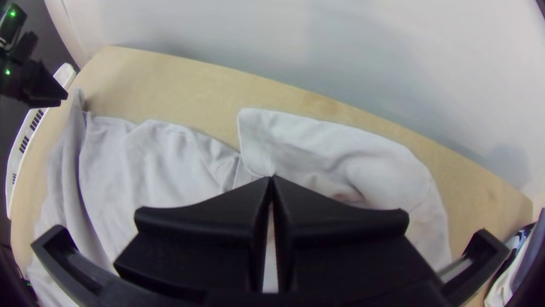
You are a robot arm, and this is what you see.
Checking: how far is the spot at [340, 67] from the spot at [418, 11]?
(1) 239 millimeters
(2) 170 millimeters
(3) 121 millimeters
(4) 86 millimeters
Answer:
3
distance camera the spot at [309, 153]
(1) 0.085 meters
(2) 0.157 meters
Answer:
2
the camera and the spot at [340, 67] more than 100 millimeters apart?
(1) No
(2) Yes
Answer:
2
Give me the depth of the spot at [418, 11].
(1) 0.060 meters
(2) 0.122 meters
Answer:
2
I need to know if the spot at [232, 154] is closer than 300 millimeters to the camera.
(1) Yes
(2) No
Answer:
1
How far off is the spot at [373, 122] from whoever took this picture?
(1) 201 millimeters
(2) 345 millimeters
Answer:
1
